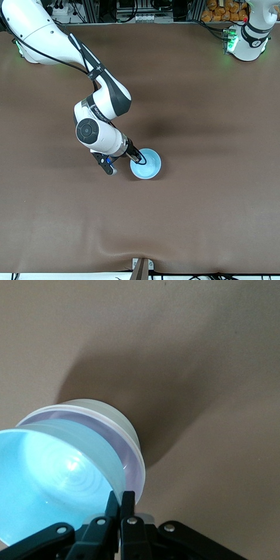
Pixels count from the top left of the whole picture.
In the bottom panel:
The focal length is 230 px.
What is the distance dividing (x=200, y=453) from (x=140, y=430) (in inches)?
2.49

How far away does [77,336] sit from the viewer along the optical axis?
19.0cm

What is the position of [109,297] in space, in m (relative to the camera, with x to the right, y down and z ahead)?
(-0.024, -0.095, 0.174)

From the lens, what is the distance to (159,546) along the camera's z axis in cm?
10.7

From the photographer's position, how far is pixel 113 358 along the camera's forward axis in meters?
0.19

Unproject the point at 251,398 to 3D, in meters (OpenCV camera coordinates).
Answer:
(0.095, -0.018, 0.192)

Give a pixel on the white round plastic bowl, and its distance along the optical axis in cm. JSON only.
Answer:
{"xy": [104, 411], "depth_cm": 19.7}

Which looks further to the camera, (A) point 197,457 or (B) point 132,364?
(A) point 197,457

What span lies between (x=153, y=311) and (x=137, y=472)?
13.4 cm

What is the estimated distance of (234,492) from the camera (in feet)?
0.78

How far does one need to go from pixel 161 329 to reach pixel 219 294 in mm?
48

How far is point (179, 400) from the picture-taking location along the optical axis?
7.93 inches

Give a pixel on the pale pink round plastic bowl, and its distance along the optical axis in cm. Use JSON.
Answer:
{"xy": [124, 449], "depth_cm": 19.7}

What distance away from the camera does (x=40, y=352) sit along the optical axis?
0.20 metres

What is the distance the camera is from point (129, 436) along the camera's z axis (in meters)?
0.19

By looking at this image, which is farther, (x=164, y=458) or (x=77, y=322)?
(x=164, y=458)

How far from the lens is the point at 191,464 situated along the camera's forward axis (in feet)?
0.75

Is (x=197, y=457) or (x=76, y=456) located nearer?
(x=76, y=456)

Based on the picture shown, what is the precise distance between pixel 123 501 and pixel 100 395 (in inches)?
4.13
